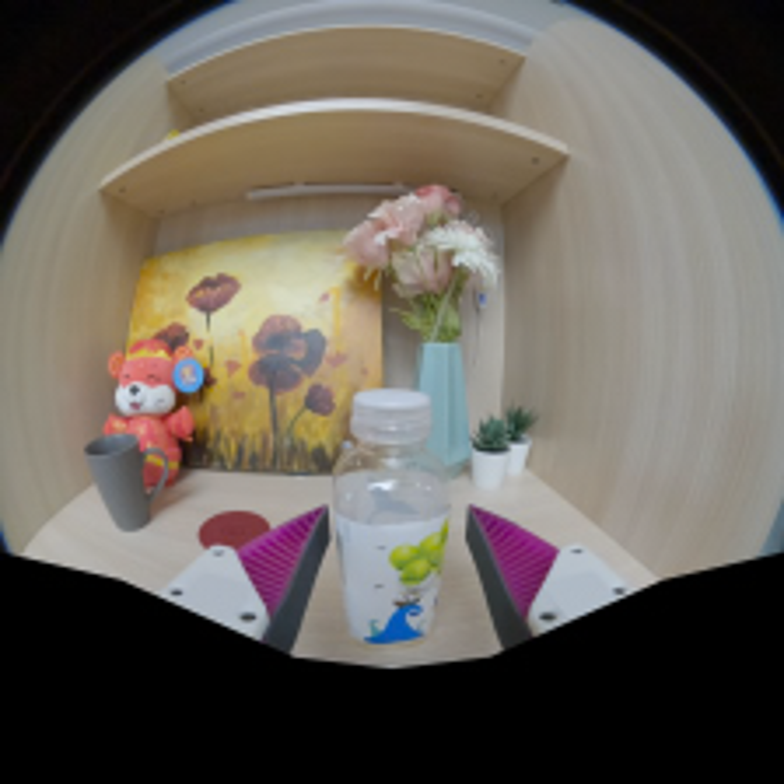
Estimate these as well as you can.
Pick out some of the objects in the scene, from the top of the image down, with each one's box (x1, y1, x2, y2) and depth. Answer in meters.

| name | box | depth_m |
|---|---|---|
| pink flower bouquet | [343, 186, 500, 343] | 0.363 |
| yellow flower painting | [130, 231, 382, 472] | 0.448 |
| red plush toy | [105, 340, 203, 486] | 0.336 |
| light blue vase | [416, 343, 472, 476] | 0.406 |
| clear plastic bottle | [332, 388, 452, 644] | 0.135 |
| small potted succulent | [504, 406, 539, 476] | 0.449 |
| small potted succulent | [472, 416, 511, 490] | 0.426 |
| dark red coaster | [200, 511, 270, 550] | 0.287 |

